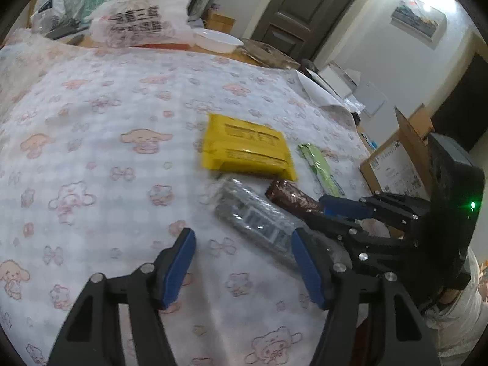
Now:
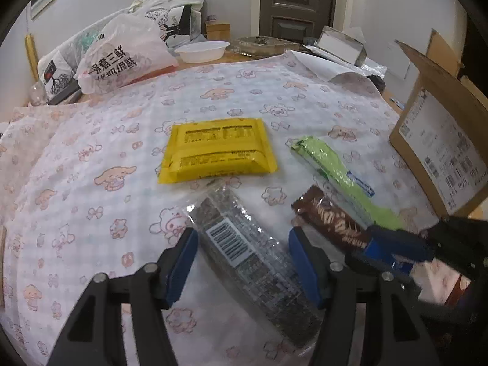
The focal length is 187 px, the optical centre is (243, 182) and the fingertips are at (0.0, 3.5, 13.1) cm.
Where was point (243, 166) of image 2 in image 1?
[275, 171]
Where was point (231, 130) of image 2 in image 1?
[263, 136]
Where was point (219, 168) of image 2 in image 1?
[258, 167]
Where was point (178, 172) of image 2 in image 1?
[225, 161]
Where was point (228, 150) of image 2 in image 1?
[264, 154]
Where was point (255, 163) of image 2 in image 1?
[284, 171]
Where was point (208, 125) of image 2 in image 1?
[244, 125]
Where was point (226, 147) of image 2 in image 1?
[263, 151]
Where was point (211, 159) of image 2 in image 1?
[253, 159]
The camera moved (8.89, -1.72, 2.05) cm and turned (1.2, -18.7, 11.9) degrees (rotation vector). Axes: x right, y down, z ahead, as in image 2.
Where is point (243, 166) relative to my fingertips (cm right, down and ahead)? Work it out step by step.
In image 1: (275, 171)
Lens distortion: small
Without the rotation = (275, 171) rotated by (-1.2, 18.7, -11.9) degrees = (340, 160)
Parallax in x = 340 - 243 = 97 px
Pixels from centre = 340 - 243 = 97 px
Depth = (focal length · move right - pixels from centre · move ahead) / parallax = (187 · 8.89 - 97 · 2.05) / 97 = (1662.43 - 198.85) / 97 = 1463.58 / 97 = 15.1 cm
Right of the camera = (x - centre x) · depth / focal length = (243 - 243) · 15.1 / 187 = 0.0 cm
Down from the camera = (y - centre y) · depth / focal length = (166 - 182) · 15.1 / 187 = -1.3 cm
From the fingertips = (right, down, depth) - fingertips = (0.0, -1.3, 15.1) - (0.0, 3.5, 13.1) = (0.0, -4.8, 2.0) cm
If I closed now, would that point be between the fingertips? no
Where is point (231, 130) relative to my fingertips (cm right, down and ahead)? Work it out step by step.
In image 1: (263, 136)
Lens distortion: small
Without the rotation = (263, 136) rotated by (-1.2, 18.7, -11.9) degrees = (318, 126)
Parallax in x = 318 - 231 = 87 px
Pixels from centre = 318 - 243 = 75 px
Depth = (focal length · move right - pixels from centre · move ahead) / parallax = (187 · 8.89 - 75 · 2.05) / 87 = (1662.43 - 153.75) / 87 = 1508.68 / 87 = 17.3 cm
Right of the camera ≈ -1.2 cm
Down from the camera ≈ -5.0 cm
From the fingertips = (right, down, depth) - fingertips = (-1.2, -5.0, 17.3) - (0.0, 3.5, 13.1) = (-1.2, -8.5, 4.2) cm
If I closed now, would that point be between the fingertips? no
